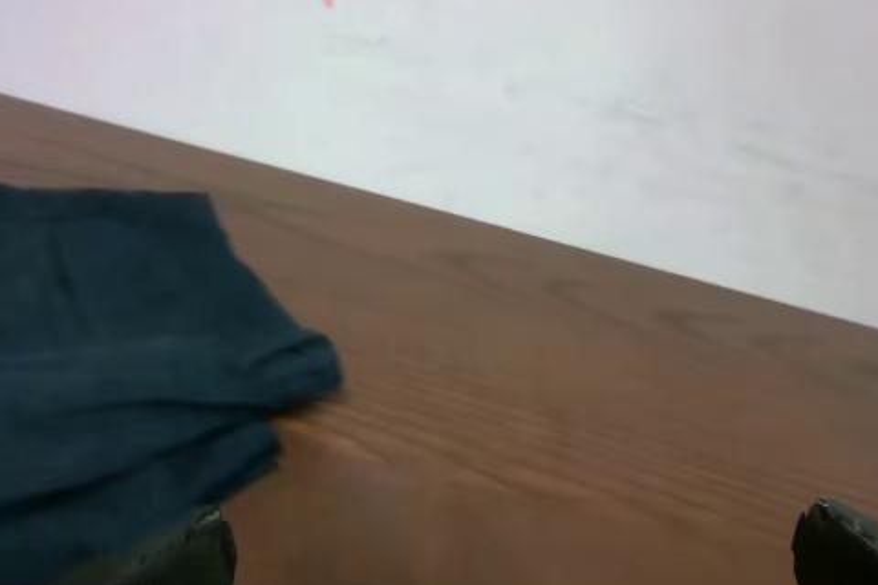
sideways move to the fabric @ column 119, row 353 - 0.18 m left
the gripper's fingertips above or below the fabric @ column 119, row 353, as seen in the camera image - below
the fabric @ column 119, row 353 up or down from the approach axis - down
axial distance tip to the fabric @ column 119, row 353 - 0.16 m
